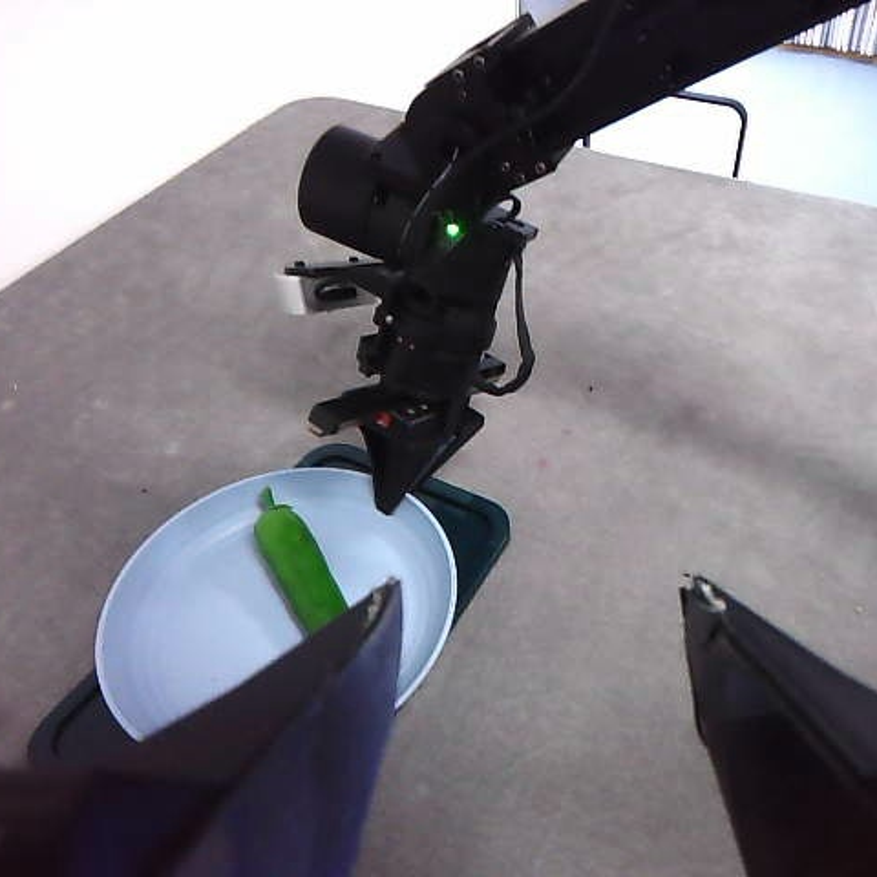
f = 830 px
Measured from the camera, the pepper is 49.2 cm away.
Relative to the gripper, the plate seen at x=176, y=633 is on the left.
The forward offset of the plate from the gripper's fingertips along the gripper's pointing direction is 30.1 cm.
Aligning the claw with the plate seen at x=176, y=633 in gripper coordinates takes 21.1 cm to the left and 19.8 cm down.
